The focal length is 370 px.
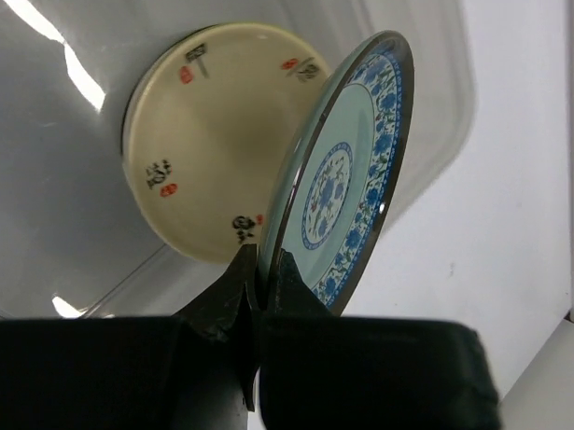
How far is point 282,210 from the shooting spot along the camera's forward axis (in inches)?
4.37

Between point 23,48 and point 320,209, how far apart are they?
183mm

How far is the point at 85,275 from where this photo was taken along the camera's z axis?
0.252 m

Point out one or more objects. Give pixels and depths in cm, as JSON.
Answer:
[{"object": "plate", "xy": [353, 165], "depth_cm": 19.3}]

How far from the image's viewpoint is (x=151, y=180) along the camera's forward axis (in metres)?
0.210

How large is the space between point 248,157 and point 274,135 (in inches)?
0.90

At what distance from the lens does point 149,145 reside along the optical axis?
8.08 inches

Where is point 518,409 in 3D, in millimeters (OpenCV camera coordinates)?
(547, 459, 863)

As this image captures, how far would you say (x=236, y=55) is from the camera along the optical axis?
0.680ft

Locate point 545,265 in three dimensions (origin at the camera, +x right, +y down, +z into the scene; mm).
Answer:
(516, 101, 729)

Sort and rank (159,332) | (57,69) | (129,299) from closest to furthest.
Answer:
(159,332) → (57,69) → (129,299)

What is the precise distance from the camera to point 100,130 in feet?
0.749

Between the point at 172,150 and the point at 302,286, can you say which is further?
the point at 172,150

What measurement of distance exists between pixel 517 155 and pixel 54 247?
57.7cm

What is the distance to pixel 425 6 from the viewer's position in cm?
34.5

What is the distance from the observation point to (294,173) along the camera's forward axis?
11.0 cm

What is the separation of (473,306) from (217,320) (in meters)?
0.639

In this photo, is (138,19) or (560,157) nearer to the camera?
(138,19)
